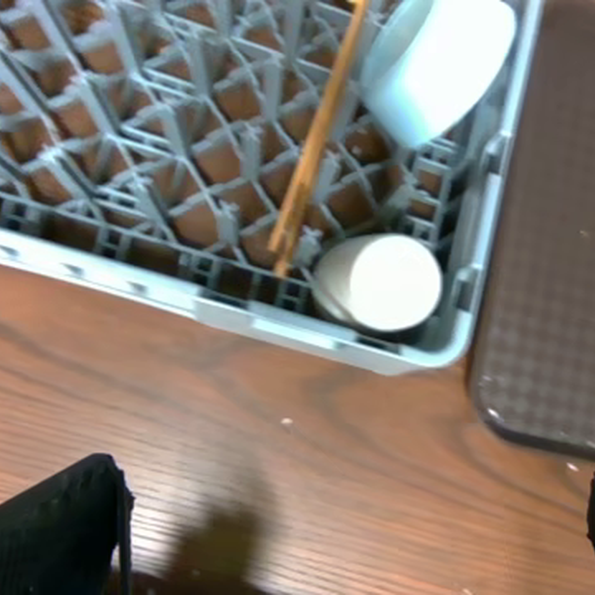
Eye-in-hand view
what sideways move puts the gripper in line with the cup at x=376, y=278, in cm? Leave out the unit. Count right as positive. 1.6
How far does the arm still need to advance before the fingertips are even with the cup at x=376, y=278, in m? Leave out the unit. 0.230
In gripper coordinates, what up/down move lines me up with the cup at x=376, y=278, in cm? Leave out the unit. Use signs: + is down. 6.2
